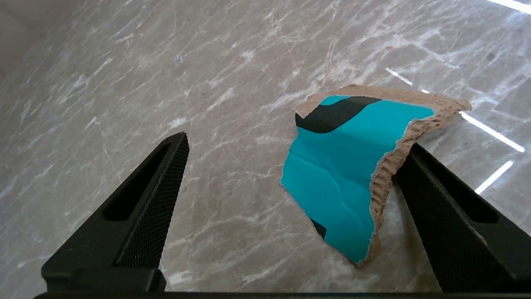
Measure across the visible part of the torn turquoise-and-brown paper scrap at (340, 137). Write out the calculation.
True size ≈ 5.3 cm
Edge pixels: (298, 110), (395, 172)
Size in the image = √((395 − 298)² + (172 − 110)²) = 115 px
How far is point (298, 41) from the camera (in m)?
0.184
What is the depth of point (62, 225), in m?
0.228
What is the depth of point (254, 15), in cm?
21.2
